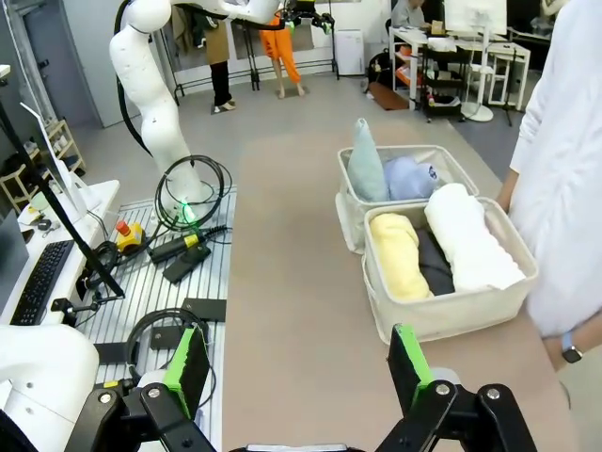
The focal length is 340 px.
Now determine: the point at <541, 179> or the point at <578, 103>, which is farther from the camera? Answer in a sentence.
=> The point at <541, 179> is deeper.
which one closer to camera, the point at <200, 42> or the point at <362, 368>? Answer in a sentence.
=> The point at <362, 368> sits closer.
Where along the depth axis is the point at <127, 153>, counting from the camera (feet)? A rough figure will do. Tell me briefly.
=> Maybe 11 feet.
